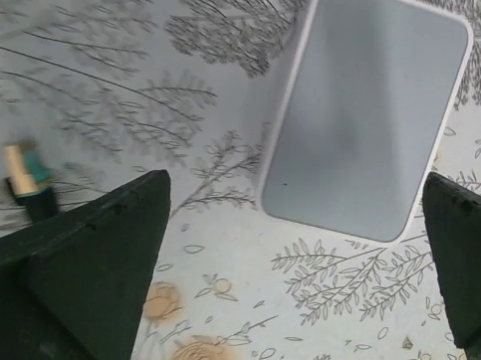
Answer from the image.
**Is the flowery cloth at 87,2 to the gripper's left or to its right?
A: left
B: right**
A: left

**How far forward along the tool axis does the flowery cloth at 87,2 sit relative to the gripper's fingertips?
A: 3.3 centimetres
B: 1.6 centimetres
C: 7.0 centimetres
D: 14.9 centimetres**
C: 7.0 centimetres

